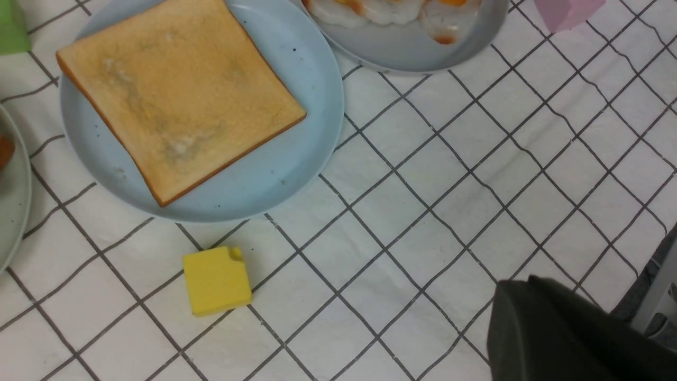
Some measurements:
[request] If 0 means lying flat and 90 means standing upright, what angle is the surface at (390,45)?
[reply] 2°
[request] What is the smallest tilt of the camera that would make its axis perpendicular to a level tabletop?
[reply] 19°
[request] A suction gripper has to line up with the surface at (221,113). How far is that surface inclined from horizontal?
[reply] 6°
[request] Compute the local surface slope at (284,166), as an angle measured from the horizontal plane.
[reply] 1°
